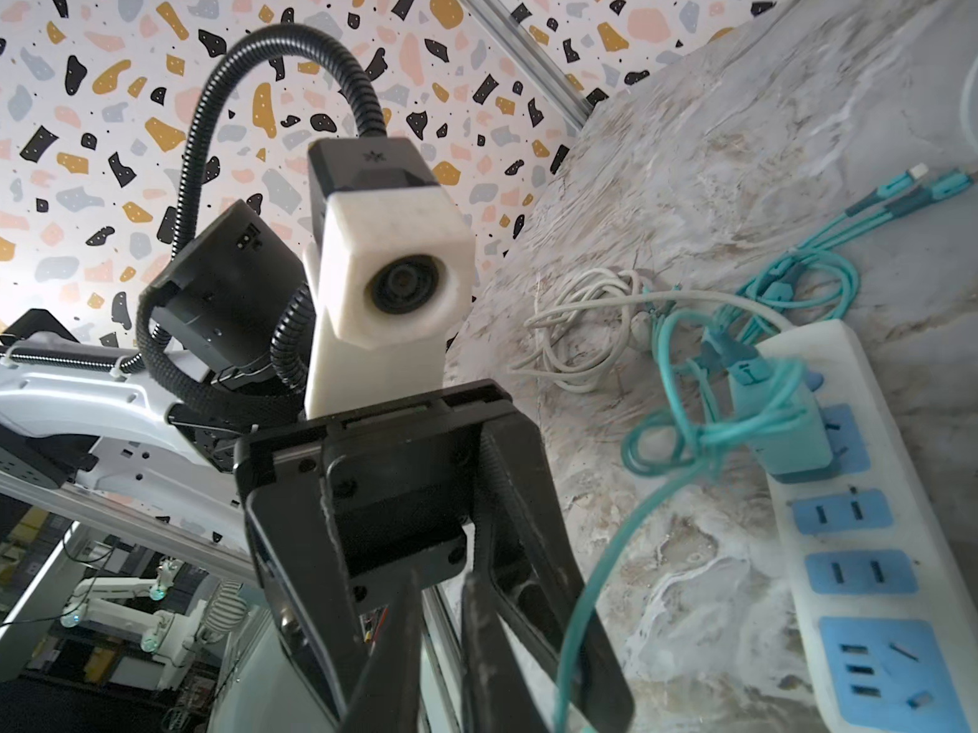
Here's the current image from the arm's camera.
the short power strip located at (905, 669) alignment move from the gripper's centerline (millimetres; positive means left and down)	-168, +74
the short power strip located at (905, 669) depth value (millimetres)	152
